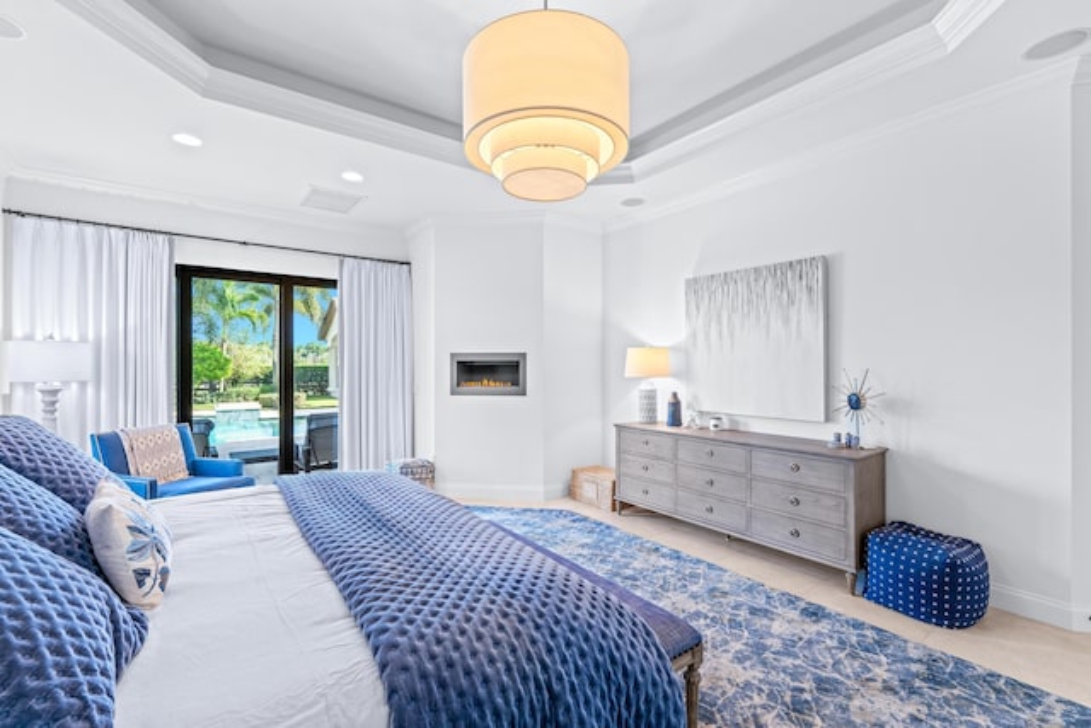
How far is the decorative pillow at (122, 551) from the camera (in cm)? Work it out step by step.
Edges: (99, 482), (160, 603)
Real size ≈ 35.0 cm
Size in the image = √((160 - 99)² + (603 - 482)²) = 136 px
Focal length ≈ 520 px
Depth = focal length × real size / size in the image = 520 × 35.0 / 136 = 133.8 cm
